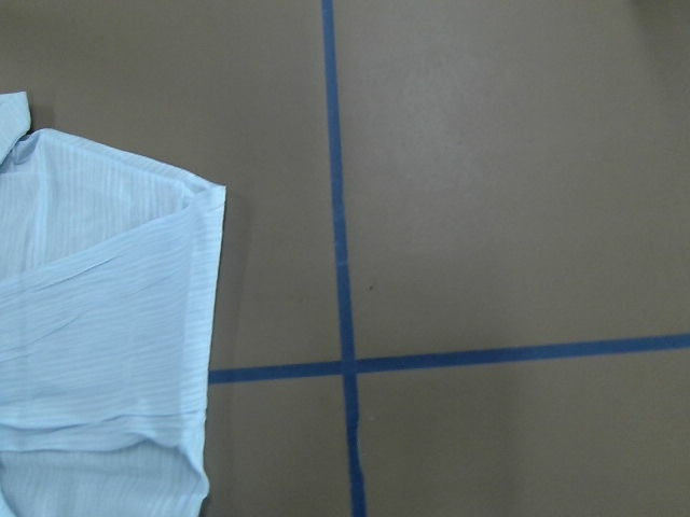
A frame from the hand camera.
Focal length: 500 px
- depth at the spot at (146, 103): 44.4 cm
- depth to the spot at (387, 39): 43.3 cm
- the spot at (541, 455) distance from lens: 33.1 cm
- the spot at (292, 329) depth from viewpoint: 37.4 cm
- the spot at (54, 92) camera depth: 45.9 cm
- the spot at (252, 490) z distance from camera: 34.5 cm
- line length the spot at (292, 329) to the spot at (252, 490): 11.4 cm
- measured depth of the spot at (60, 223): 42.1 cm
